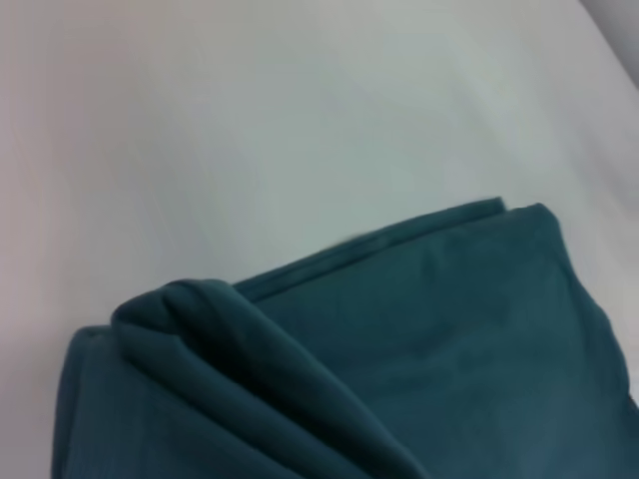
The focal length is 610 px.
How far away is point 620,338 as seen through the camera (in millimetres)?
566

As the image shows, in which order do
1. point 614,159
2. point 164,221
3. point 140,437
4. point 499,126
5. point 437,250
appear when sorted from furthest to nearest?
point 614,159
point 499,126
point 437,250
point 164,221
point 140,437

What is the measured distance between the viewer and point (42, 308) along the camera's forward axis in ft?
0.98

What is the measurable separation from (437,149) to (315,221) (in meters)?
0.17

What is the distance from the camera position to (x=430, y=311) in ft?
1.42

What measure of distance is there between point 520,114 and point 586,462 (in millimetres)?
356

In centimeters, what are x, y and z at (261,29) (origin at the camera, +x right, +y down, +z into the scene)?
(-4.1, -16.8, 47.8)

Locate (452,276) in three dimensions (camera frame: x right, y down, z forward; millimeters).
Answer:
(106, 25, 462)

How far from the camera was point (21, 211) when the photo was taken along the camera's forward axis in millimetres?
315

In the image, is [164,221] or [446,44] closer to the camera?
[164,221]

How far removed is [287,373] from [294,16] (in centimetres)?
31.7

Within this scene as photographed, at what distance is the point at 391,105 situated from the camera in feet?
1.74

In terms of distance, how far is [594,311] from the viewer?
1.724ft

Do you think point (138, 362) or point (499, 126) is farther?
point (499, 126)

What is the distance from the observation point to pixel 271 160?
42.4 centimetres

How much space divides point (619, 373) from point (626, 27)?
1.967 feet

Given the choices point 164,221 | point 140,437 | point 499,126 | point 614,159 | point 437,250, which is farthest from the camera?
point 614,159

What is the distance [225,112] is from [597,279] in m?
0.39

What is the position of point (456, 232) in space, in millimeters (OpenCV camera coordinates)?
(113, -9, 479)

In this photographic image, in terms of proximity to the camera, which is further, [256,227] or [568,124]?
[568,124]

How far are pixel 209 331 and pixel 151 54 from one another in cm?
20.1

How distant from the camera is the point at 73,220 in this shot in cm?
32.8

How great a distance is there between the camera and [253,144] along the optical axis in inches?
16.57
